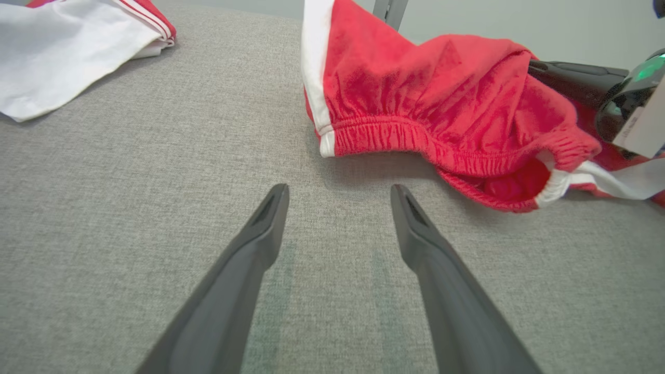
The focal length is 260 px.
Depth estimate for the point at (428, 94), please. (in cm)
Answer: Maybe 14.8 centimeters.
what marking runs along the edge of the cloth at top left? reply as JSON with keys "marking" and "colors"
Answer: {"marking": "stripes", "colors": ["red", "white"]}
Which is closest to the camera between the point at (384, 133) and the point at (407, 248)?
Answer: The point at (407, 248) is closer to the camera.
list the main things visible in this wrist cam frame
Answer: two dark gripper fingers, red and white clothing, grey fabric surface, part of another dark gripper or arm
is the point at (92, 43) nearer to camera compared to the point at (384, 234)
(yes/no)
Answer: No.
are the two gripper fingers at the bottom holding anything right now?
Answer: no, nothing between them
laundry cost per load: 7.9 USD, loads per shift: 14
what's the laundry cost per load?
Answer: 7.9 USD
